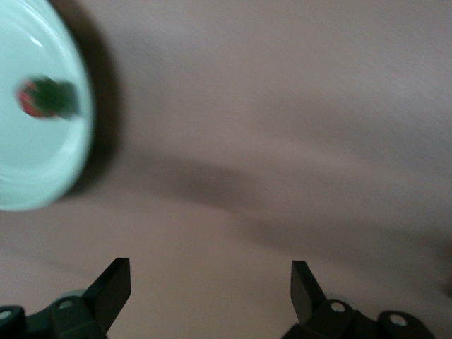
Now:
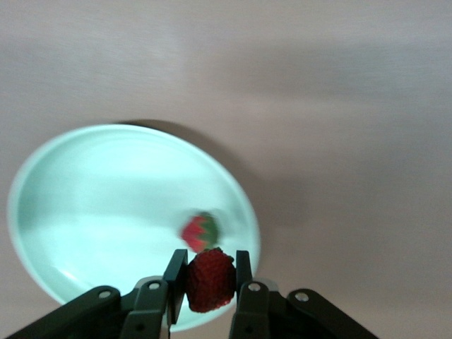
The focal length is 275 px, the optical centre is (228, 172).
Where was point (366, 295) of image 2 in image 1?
[224, 230]
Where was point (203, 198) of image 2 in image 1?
[54, 63]
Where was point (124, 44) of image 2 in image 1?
out of view
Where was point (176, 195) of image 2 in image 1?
[27, 54]
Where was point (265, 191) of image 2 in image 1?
[120, 70]
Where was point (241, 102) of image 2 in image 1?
out of view
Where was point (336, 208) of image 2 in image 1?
[194, 109]
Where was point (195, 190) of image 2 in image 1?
[46, 51]
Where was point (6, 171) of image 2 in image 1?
out of view
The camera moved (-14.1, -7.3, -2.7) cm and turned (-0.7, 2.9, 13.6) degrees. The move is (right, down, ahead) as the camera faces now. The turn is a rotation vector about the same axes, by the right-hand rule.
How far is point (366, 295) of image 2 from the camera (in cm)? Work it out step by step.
In image 1: (224, 230)
Lens distortion: small
Without the rotation = (224, 230) rotated by (0.7, -2.9, -13.6) degrees = (224, 228)
Parallax in x = 224 − 366 = -142 px
Pixels from centre = 224 − 228 = -4 px
Depth = (focal length × move right − pixels from centre × move ahead) / parallax = (275 × (-14.1) − (-4) × (-2.7)) / (-142) = (-3877.5 − 10.8) / (-142) = -3888.3 / (-142) = 27.4 cm
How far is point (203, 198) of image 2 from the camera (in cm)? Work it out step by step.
In image 1: (54, 63)
Lens distortion: small
Without the rotation = (54, 63) rotated by (0.7, -2.9, -13.6) degrees = (11, 103)
Parallax in x = 11 − 203 = -192 px
Pixels from centre = 11 − 228 = -217 px
Depth = (focal length × move right − pixels from centre × move ahead) / parallax = (275 × (-14.1) − (-217) × (-2.7)) / (-192) = (-3877.5 − 585.9) / (-192) = -4463.4 / (-192) = 23.2 cm
